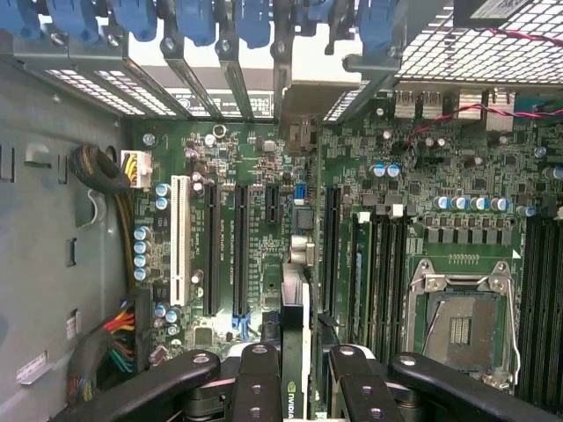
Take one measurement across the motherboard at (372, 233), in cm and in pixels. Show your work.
Real span ~ 27.6 cm
Opposite edges: (134, 210), (526, 249)
Span in pixels = sqrt((526 - 134)**2 + (249 - 210)**2) = 394 px
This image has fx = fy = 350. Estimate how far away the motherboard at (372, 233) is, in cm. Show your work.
Depth = focal length * real span / span in pixels = 350 * 27.6 / 394 = 24.5 cm
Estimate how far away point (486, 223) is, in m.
0.241
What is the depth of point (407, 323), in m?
0.244
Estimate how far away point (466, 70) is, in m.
0.183
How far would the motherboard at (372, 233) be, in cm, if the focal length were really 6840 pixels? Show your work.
Depth = focal length * real span / span in pixels = 6840 * 27.6 / 394 = 479.1 cm
